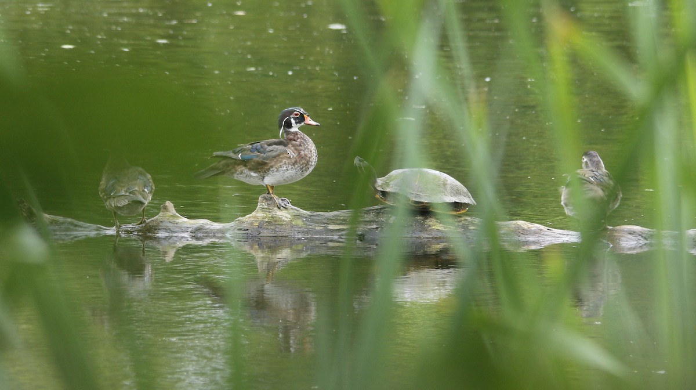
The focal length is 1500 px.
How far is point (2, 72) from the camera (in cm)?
193.1
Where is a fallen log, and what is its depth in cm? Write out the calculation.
Location: (342, 228)
Edge pixels: (25, 213), (693, 238)
Size in pixels = sqrt((693 - 25)^2 + (238 - 213)^2) = 668 px
Actual size: about 210.9 cm
Distance = focal length * actual size / size in pixels = 1500 * 210.9 / 668 = 473.6 cm
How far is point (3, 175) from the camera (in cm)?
192.6
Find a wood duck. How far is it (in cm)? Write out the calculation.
Location: (271, 157)
Edge pixels: (196, 177), (317, 125)
Size in pixels = sqrt((317 - 196)^2 + (177 - 125)^2) = 132 px
Actual size: about 42.4 cm
Distance = focal length * actual size / size in pixels = 1500 * 42.4 / 132 = 481.8 cm
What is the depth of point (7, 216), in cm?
192.8
